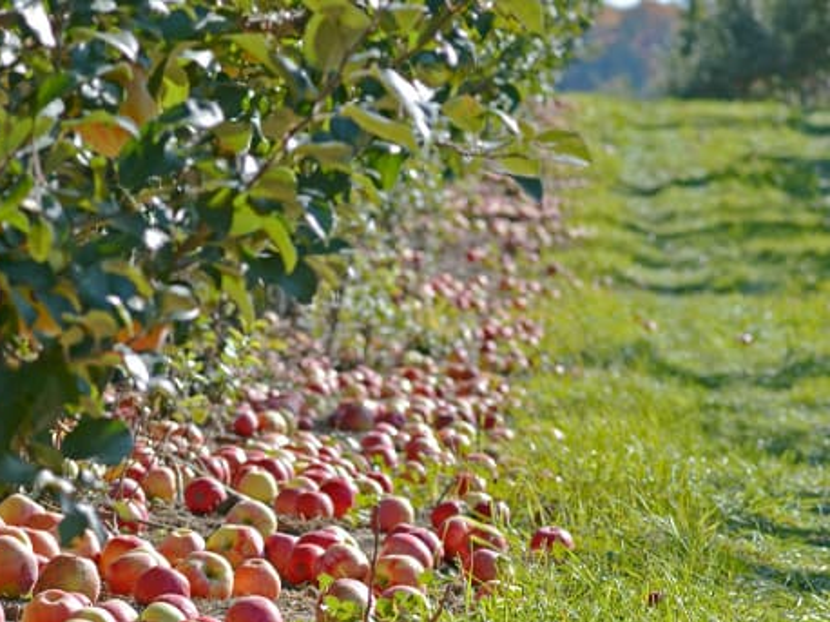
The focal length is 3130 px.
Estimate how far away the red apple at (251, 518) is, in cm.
825.0
